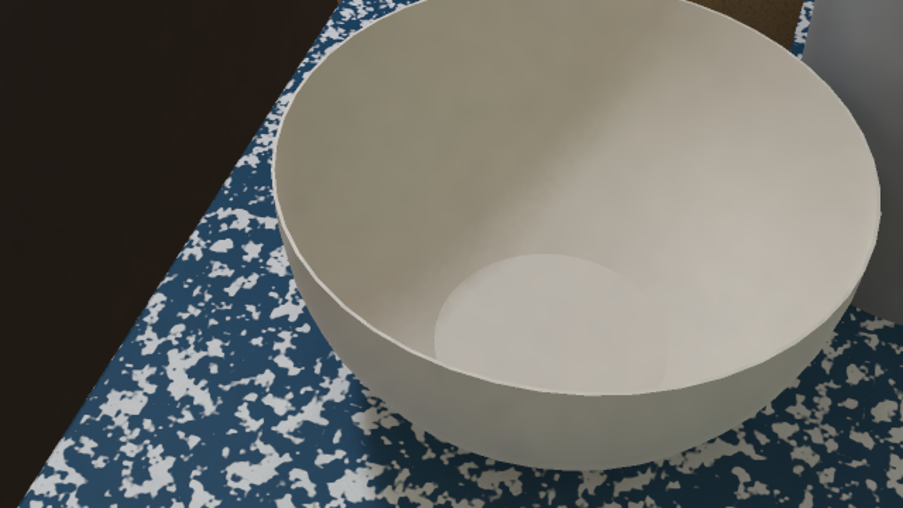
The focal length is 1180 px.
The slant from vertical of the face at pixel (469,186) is 43°.
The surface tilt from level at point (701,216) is 48°.
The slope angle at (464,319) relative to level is 0°.
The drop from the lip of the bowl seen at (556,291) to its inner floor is 9.7 centimeters.
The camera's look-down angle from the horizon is 47°.
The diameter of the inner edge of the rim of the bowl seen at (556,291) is 19.2 centimeters.
